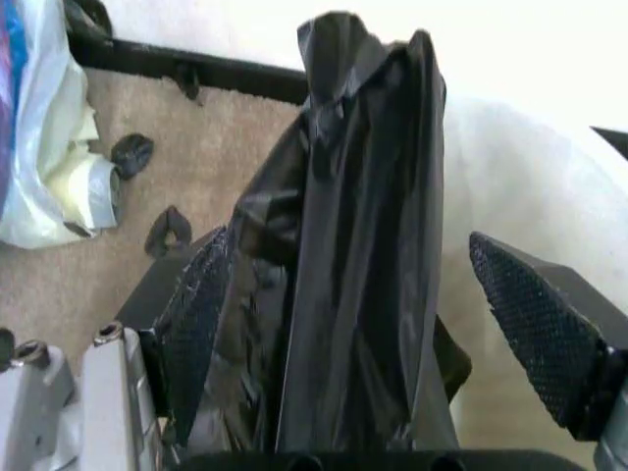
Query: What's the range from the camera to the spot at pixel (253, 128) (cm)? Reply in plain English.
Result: Measured from the camera, the spot at pixel (253, 128) is 52.3 cm away.
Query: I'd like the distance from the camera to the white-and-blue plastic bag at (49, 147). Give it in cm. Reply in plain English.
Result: The z-distance from the camera to the white-and-blue plastic bag at (49, 147) is 40.9 cm.
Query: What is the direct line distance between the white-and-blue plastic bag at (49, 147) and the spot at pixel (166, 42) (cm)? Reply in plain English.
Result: The Euclidean distance from the white-and-blue plastic bag at (49, 147) to the spot at pixel (166, 42) measures 20.4 cm.
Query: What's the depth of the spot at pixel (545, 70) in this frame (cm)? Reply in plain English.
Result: The spot at pixel (545, 70) sits 40.8 cm from the camera.
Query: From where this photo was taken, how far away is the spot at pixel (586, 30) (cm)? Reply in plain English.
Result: From the viewpoint of this photo, the spot at pixel (586, 30) is 36.4 cm away.
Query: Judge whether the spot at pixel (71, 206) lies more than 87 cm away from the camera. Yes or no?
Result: No.
